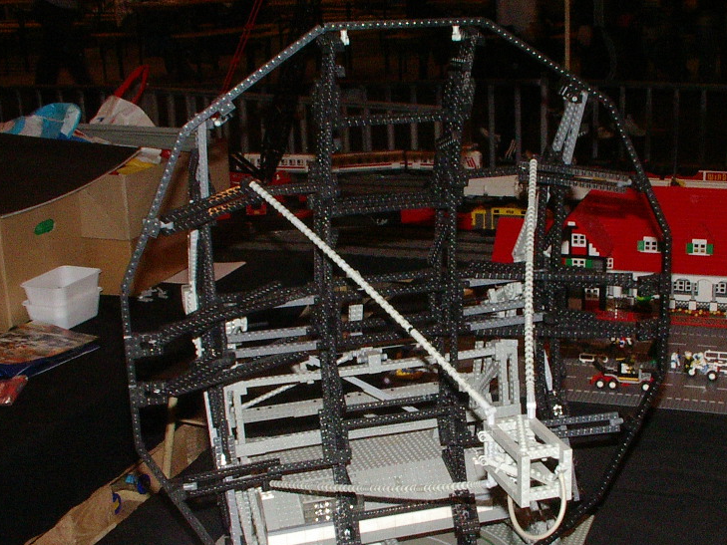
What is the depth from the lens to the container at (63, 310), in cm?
279.1
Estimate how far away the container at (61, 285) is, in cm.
277.8
